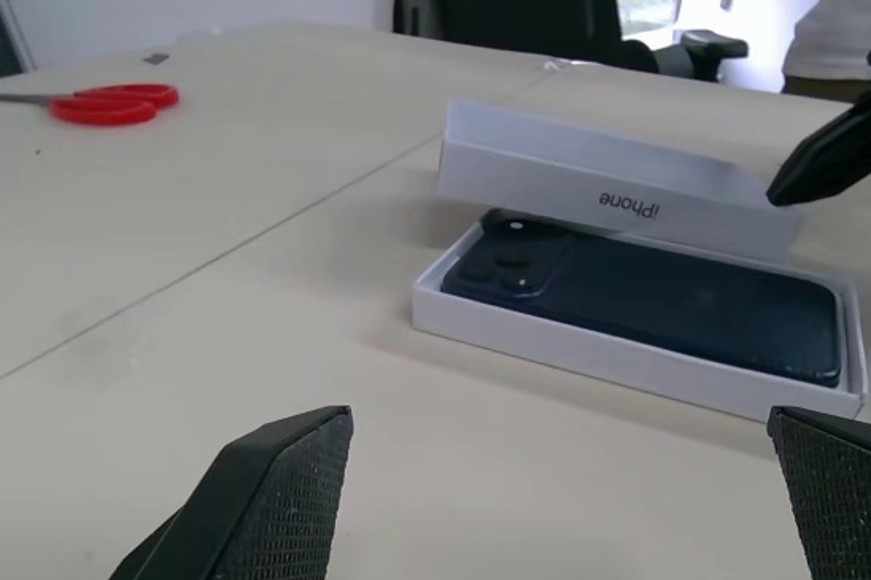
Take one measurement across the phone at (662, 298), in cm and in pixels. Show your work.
Actual size ≈ 16.1 cm
Edge pixels: (465, 254), (837, 338)
Apparent size = √((837 - 465)² + (338 - 254)²) = 381 px
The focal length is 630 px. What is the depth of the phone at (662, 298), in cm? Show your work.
Depth = focal length × actual size / apparent size = 630 × 16.1 / 381 = 26.6 cm
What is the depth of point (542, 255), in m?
0.284
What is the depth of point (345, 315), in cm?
28.0
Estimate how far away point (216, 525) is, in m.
0.063
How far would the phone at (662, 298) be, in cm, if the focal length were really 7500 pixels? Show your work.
Depth = focal length × actual size / apparent size = 7500 × 16.1 / 381 = 316.9 cm
